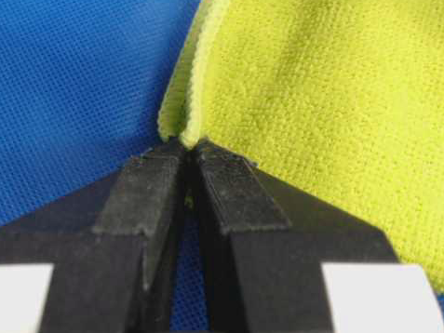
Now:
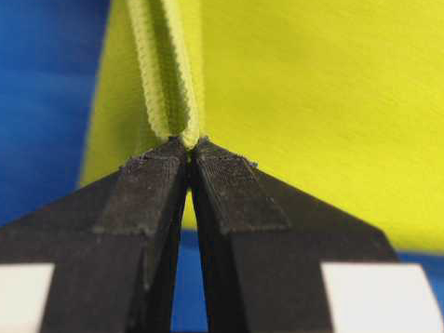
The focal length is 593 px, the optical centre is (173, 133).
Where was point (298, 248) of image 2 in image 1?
on the gripper
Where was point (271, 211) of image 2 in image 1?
on the gripper
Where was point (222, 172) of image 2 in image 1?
on the gripper
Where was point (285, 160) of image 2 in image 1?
out of view
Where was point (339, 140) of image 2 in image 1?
out of view
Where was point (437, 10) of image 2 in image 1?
out of view
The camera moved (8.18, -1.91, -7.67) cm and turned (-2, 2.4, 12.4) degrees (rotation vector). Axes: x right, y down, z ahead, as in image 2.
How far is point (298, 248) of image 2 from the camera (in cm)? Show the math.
Same point in image 1: it moves with the camera, so can't triangulate
Depth by eye ≈ 7.7 cm
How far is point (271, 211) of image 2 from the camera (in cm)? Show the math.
Same point in image 1: it moves with the camera, so can't triangulate
Depth by eye ≈ 8.9 cm
